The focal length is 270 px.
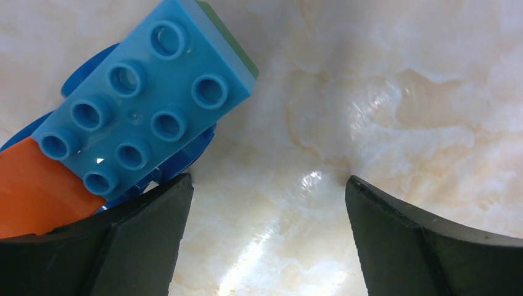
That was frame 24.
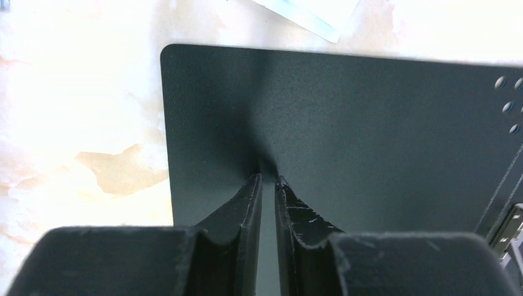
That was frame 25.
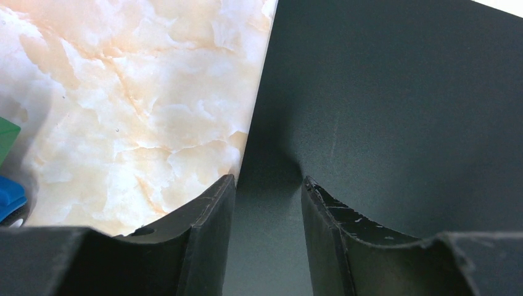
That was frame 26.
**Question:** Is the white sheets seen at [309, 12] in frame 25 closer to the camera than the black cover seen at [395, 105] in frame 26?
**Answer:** Yes

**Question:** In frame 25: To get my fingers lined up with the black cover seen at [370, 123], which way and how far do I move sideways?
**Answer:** Right 0.060 m

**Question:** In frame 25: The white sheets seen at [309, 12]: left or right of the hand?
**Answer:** Right

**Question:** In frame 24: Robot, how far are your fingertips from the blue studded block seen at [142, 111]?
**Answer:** 0.081 m

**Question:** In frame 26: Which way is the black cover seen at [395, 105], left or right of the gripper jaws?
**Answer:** Right

